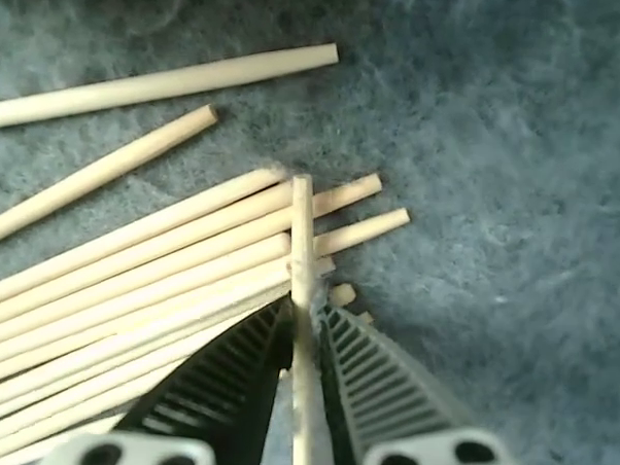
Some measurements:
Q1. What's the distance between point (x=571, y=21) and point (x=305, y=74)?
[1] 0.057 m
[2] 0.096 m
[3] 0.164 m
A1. [1] 0.057 m

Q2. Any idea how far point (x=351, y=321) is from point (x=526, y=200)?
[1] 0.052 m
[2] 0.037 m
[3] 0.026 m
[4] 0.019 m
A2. [1] 0.052 m

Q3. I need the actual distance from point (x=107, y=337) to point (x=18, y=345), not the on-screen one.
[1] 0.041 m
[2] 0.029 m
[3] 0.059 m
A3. [2] 0.029 m

